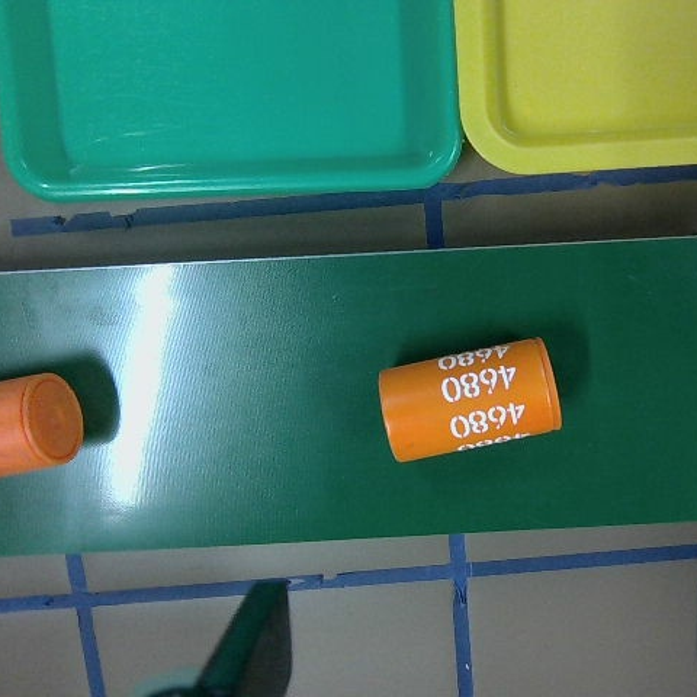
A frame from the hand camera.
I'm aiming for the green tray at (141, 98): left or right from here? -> left
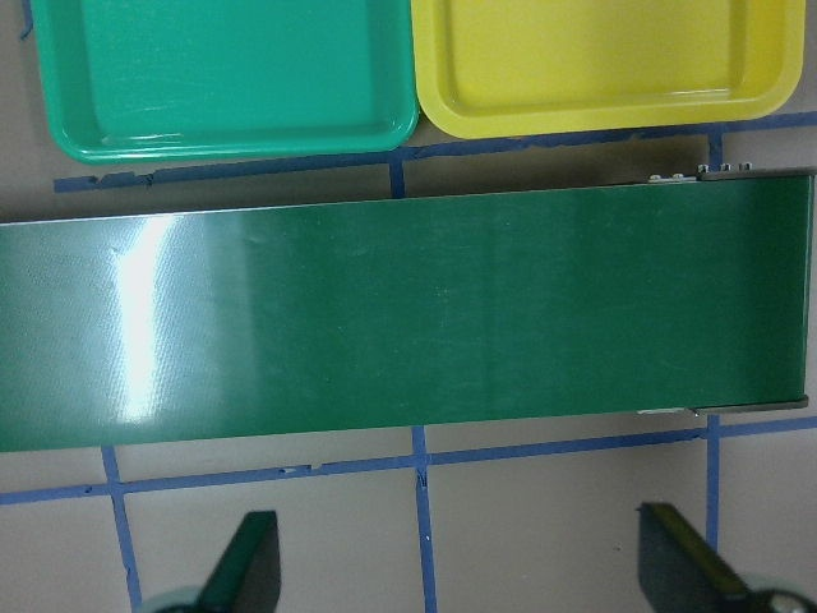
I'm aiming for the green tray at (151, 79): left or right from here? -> left
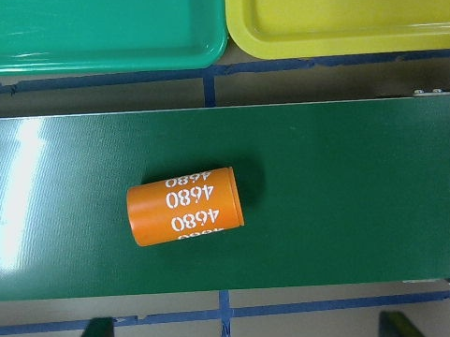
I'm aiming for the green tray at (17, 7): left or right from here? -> left
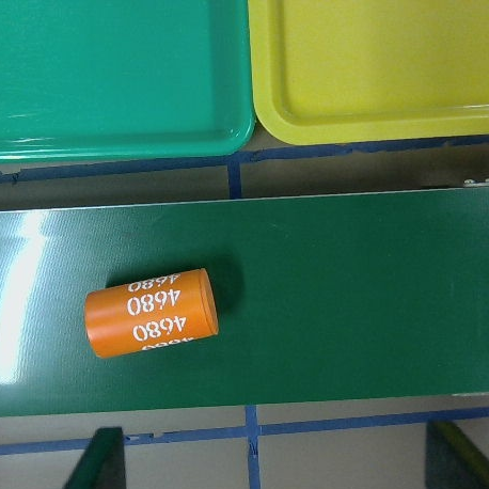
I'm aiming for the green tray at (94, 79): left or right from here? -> left
